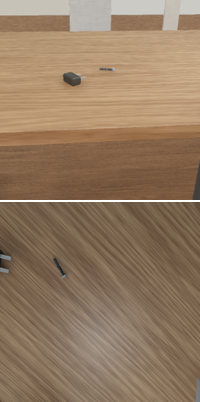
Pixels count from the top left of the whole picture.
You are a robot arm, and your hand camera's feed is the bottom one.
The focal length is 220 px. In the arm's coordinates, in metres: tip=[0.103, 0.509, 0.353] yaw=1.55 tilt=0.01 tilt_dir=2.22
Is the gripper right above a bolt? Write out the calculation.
Bolt: at (59, 268)
Spot straight below the gripper: (92, 298)
Gap right in the picture ≈ -0.057 m
Gap up in the picture ≈ 0.053 m
Picture right, in the arm's axes = (cos(yaw), sin(yaw)) = (cos(1.55), sin(1.55)) = (0.021, 1.000)
Picture up, in the arm's axes = (-sin(yaw), cos(yaw)) = (-1.000, 0.021)
Move = gap right × picture right + gap up × picture up = -0.057 × (0.021, 1.000) + 0.053 × (-1.000, 0.021) = (-0.054, -0.056) m
Target = tip + move = (0.103, 0.509) + (-0.054, -0.056) = (0.049, 0.453) m
Distance to move = √((-0.054)² + (-0.056)²) = 0.078 m
Lined up (within 0.02 m)? 0.078 ≥ 0.02, so no
